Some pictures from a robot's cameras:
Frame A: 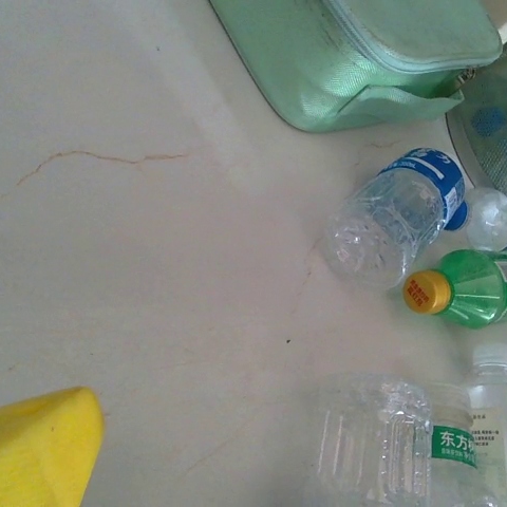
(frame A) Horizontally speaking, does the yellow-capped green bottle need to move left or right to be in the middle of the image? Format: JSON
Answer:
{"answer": "left"}
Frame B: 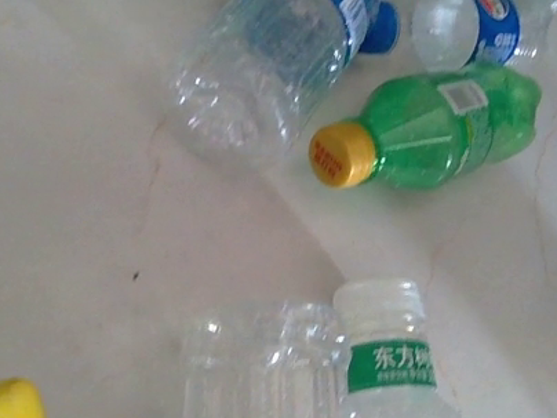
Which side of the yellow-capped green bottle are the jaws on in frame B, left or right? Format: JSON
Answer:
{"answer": "left"}
